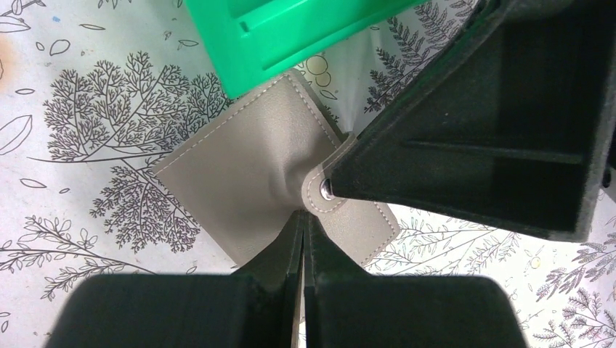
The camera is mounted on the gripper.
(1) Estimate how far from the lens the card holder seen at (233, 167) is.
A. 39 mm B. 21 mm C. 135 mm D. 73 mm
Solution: C. 135 mm
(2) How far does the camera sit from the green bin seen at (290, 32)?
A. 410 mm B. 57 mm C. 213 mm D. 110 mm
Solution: D. 110 mm
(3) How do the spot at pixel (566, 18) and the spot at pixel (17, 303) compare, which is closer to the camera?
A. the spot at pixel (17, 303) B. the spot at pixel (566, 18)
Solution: B. the spot at pixel (566, 18)
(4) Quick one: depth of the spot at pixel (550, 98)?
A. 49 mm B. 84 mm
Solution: B. 84 mm
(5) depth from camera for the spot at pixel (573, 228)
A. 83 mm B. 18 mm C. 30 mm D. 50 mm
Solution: A. 83 mm
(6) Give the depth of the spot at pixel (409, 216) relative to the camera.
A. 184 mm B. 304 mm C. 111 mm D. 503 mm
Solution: A. 184 mm
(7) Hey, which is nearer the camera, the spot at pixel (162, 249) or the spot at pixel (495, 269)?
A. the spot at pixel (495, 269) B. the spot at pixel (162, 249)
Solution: B. the spot at pixel (162, 249)
